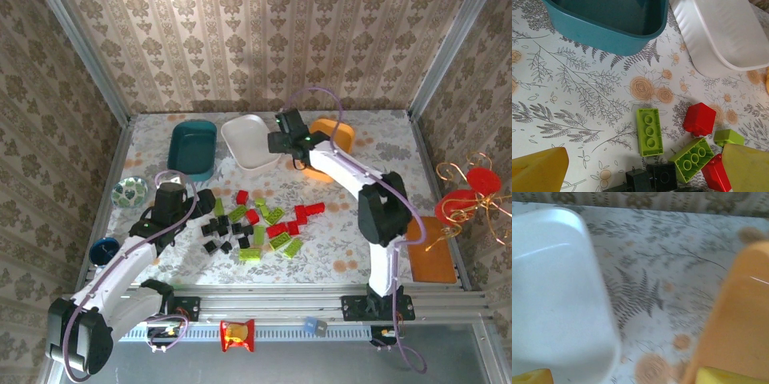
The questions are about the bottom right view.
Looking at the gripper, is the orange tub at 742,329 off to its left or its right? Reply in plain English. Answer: right
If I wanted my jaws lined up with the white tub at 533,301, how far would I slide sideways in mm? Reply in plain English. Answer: 128 millimetres to the left, approximately.
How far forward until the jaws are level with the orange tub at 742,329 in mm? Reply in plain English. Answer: About 137 millimetres, forward only.
